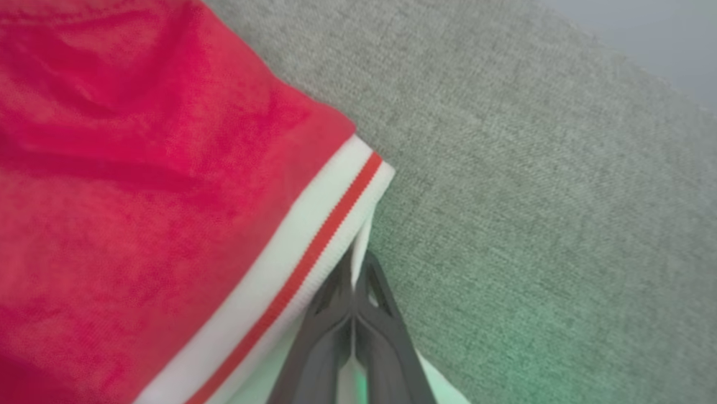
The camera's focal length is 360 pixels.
Q: Find the real distance, not the image one, between point (468, 71) and point (507, 334).
A: 3.1 inches
Q: Point (389, 208) is how far from the camera?
A: 4.0 inches
Q: For this image, determine the depth of point (507, 334).
A: 3.9 inches
Q: What depth would a depth sensor at the camera report for point (468, 71)?
A: 4.5 inches
